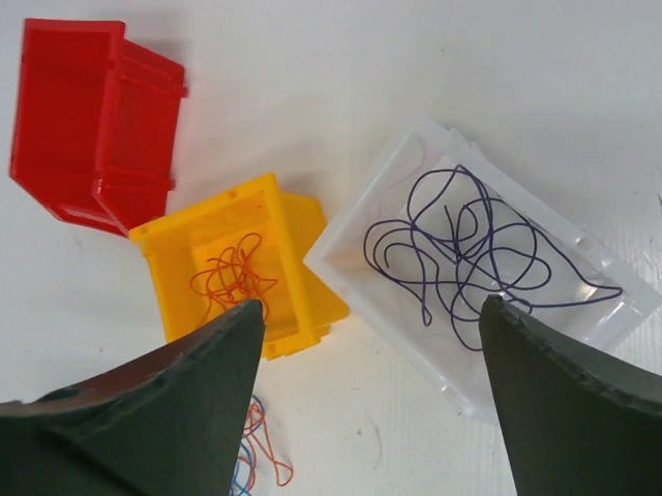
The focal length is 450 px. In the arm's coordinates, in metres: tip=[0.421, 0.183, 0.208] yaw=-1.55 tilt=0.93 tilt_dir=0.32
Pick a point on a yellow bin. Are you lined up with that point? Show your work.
Yellow bin: at (174, 295)
Going straight down, the gripper lands at: (472, 275)
Gap right in the picture ~ -0.256 m
Gap up in the picture ~ -0.021 m
Picture right, in the arm's axes = (cos(yaw), sin(yaw)) = (cos(-1.55), sin(-1.55)) = (0.021, -1.000)
Picture up, in the arm's axes = (-sin(yaw), cos(yaw)) = (1.000, 0.021)
Move = gap right * picture right + gap up * picture up = -0.256 * (0.021, -1.000) + (-0.021) * (1.000, 0.021) = (-0.026, 0.256) m
New position = tip + move = (0.421, 0.183) + (-0.026, 0.256) = (0.395, 0.439) m
Distance to move = sqrt((-0.026)**2 + 0.256**2) = 0.257 m
Lined up (within 0.02 m)? 0.257 >= 0.02, so no
